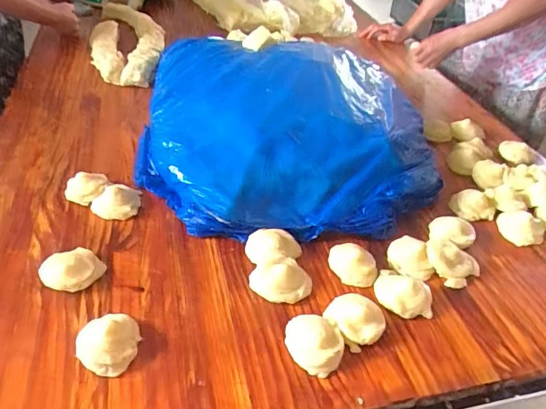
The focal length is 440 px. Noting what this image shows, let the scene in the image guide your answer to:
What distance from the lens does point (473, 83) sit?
1605mm

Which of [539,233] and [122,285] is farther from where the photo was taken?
[539,233]

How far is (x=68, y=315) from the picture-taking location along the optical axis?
618 millimetres

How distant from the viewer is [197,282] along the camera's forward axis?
2.224ft

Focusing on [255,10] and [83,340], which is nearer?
[83,340]

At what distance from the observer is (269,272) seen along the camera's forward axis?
673mm

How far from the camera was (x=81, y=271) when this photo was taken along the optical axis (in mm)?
650

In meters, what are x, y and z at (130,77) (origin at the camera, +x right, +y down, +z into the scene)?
(-0.375, -0.334, 1.160)

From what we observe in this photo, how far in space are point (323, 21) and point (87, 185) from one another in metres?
1.262

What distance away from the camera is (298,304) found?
2.174 feet

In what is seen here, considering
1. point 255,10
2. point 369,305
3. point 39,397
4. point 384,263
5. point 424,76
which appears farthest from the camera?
point 255,10

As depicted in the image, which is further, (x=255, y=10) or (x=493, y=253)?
(x=255, y=10)

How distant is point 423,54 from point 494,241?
75.4 centimetres

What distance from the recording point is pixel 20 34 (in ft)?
4.202

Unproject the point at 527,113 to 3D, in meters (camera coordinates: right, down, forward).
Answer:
(0.815, -0.292, 1.411)

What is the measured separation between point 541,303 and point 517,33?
2.996 ft

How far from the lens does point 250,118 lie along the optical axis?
836mm

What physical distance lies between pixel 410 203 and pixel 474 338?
0.267 m

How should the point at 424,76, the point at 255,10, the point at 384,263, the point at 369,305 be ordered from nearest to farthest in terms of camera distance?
the point at 369,305 < the point at 384,263 < the point at 424,76 < the point at 255,10

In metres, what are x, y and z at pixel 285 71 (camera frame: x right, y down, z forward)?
(0.029, -0.305, 1.017)

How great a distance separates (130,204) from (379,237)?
0.444m

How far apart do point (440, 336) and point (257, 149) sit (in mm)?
438

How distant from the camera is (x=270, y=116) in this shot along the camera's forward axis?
0.892 m
